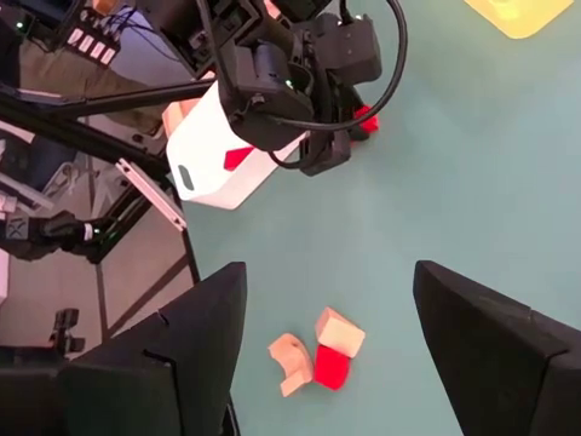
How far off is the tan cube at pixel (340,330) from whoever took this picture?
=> 406 mm
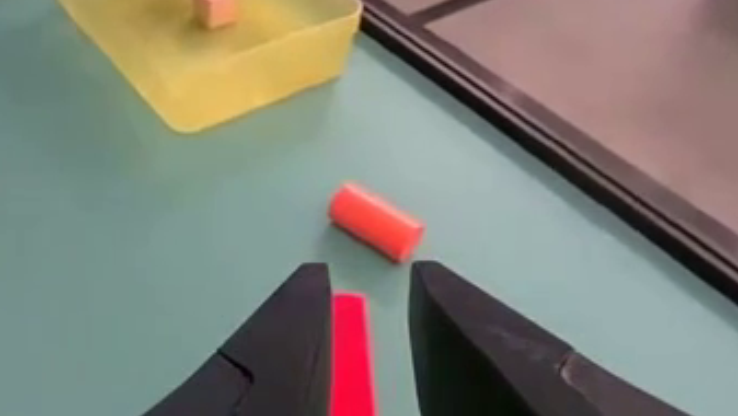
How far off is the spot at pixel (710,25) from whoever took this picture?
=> 2636 mm
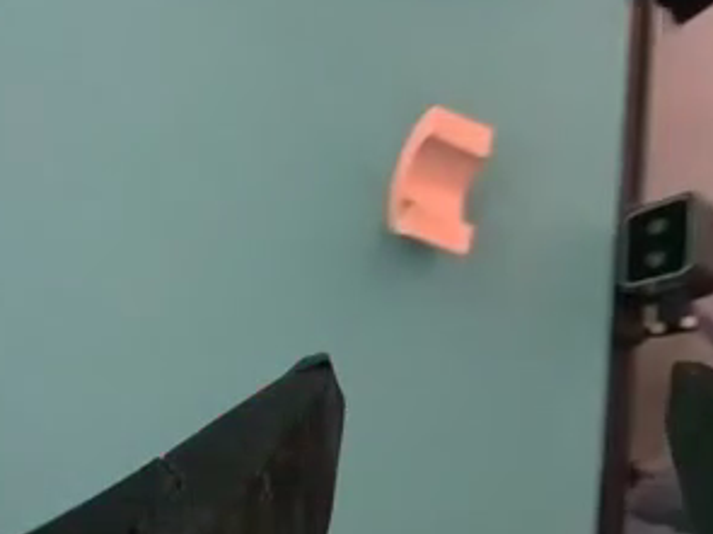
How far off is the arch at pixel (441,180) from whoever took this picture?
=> 335 mm
